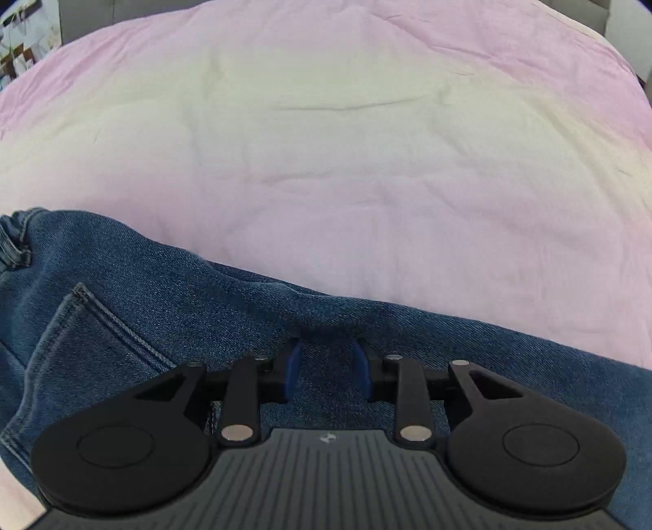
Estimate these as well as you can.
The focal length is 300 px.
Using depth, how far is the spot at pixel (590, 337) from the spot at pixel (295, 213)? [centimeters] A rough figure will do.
27 cm

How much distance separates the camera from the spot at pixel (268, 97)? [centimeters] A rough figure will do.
29 cm

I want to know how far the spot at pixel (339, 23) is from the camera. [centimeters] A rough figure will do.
40 cm

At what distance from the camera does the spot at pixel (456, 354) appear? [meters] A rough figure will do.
0.15 m

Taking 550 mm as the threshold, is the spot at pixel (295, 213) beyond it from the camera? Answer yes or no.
no

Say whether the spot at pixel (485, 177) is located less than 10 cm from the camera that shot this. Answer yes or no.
no

